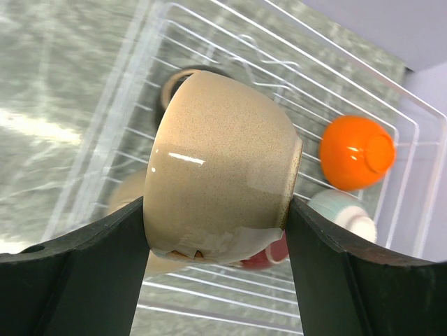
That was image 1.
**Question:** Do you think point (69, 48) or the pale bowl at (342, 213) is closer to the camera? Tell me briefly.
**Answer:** Pretty sure it's point (69, 48).

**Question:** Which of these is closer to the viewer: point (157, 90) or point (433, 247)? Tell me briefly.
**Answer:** point (157, 90)

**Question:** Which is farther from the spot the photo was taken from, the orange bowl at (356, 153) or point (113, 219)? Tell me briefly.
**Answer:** The orange bowl at (356, 153).

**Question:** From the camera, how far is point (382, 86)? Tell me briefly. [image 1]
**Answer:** Its depth is about 18.8 inches.

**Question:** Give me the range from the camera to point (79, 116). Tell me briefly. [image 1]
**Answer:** That's 12.4 inches.

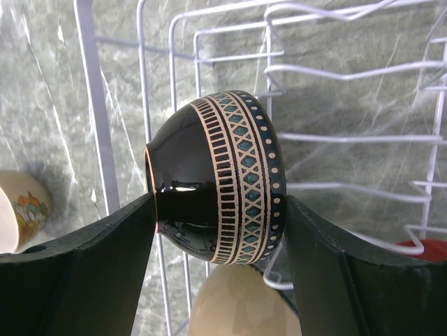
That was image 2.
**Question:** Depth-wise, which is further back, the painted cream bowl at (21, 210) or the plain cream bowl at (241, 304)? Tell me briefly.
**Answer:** That would be the painted cream bowl.

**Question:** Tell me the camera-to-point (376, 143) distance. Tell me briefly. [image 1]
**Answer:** Its depth is about 14.6 inches.

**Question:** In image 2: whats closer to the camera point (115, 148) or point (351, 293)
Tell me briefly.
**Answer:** It's point (351, 293).

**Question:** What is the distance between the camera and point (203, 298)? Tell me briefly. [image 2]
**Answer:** Estimated at 7.6 inches.

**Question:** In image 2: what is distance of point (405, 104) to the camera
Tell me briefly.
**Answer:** About 7.6 inches.

